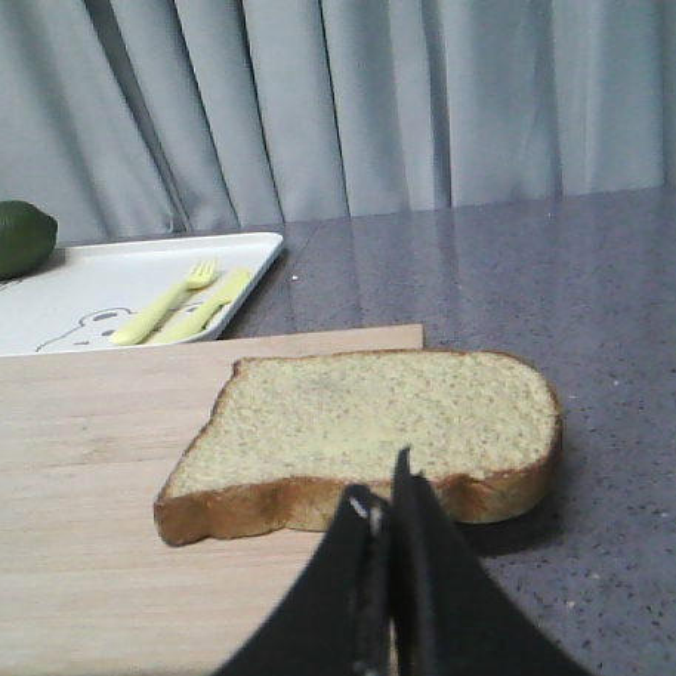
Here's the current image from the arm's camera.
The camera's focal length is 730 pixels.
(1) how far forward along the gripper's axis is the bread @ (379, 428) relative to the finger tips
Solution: ~0.146m
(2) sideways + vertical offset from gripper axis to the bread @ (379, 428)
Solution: 0.002m left, 0.057m down
